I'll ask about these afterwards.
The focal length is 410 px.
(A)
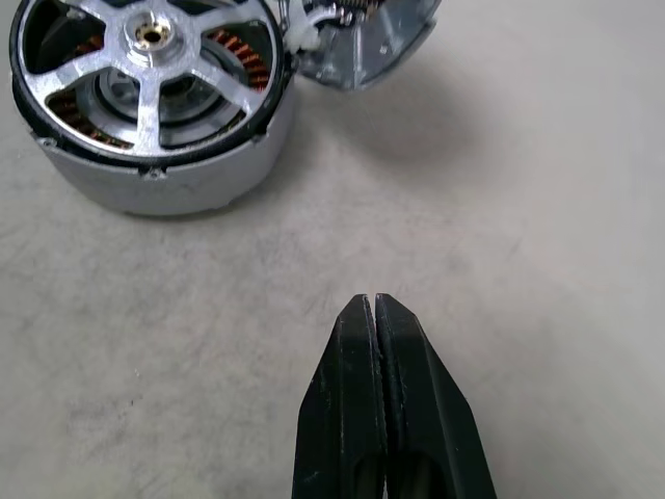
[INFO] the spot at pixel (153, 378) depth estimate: 4.8 inches
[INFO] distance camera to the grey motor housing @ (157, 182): 5.0 inches
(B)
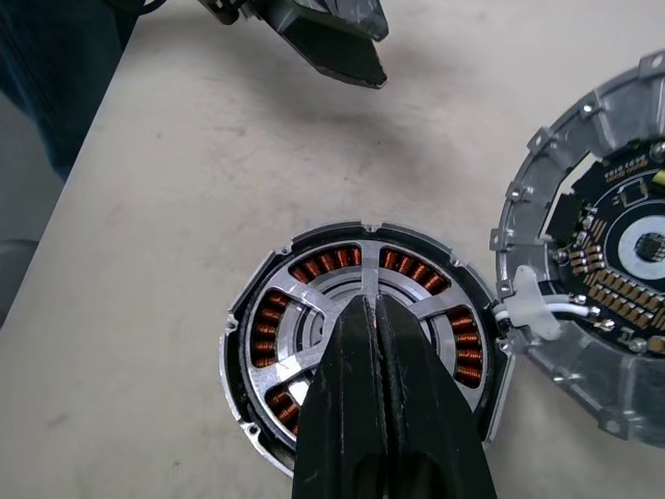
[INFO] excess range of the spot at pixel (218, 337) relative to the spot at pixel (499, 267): 0.9 inches
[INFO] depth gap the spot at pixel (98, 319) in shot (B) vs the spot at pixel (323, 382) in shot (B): 3.6 inches
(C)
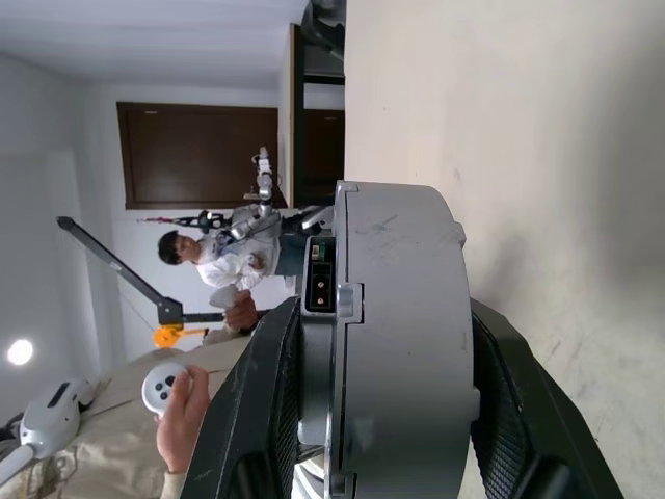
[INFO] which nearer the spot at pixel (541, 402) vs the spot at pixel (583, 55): the spot at pixel (541, 402)
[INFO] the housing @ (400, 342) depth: 2.8 inches
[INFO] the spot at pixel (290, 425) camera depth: 2.9 inches
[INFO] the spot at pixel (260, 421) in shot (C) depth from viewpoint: 2.5 inches
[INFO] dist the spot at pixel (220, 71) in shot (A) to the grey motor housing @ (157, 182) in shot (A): 1.8 inches
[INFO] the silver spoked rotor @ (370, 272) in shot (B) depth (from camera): 5.9 inches
